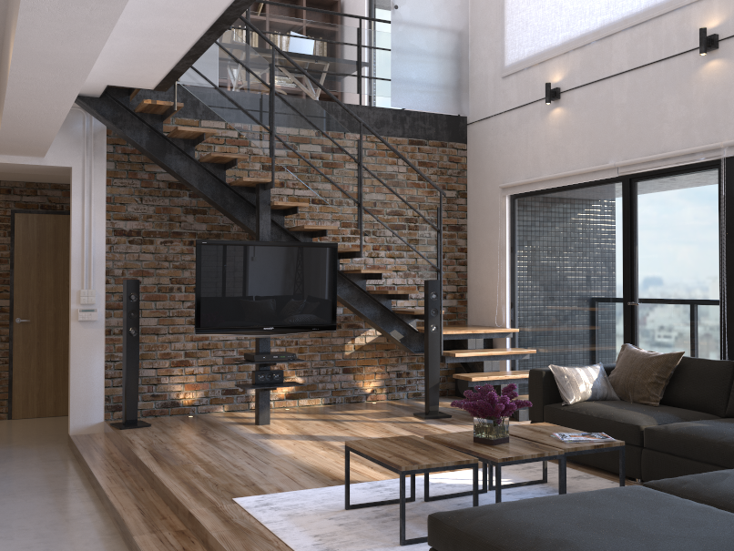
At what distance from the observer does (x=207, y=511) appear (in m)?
4.16

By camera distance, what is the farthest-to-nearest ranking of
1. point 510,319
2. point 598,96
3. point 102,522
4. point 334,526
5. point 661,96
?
point 510,319
point 598,96
point 661,96
point 102,522
point 334,526

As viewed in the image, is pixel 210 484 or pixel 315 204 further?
pixel 315 204

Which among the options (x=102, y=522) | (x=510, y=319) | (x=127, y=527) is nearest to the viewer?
(x=127, y=527)

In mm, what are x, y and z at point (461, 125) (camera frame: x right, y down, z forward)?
(999, -1592, 8522)

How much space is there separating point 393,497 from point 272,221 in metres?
3.33

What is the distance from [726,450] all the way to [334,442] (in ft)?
9.22

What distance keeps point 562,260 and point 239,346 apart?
3.04 metres

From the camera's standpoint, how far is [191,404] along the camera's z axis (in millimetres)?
7259

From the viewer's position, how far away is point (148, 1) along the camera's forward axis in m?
4.28

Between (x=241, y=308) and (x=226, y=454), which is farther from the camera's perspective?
(x=241, y=308)

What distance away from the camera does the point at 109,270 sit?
6963 mm

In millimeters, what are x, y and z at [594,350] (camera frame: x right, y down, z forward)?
(1939, 637, 6876)

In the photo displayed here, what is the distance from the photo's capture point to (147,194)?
7.11 meters

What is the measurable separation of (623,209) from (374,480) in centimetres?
320

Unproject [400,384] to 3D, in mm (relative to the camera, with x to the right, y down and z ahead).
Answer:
(337, 1105, 8177)

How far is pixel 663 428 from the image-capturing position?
4.56m

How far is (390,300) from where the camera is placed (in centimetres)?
753

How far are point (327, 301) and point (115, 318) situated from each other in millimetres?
1846

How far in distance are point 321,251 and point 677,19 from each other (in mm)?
3291

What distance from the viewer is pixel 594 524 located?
263 cm

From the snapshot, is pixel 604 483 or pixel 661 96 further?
pixel 661 96

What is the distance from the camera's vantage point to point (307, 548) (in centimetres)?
355
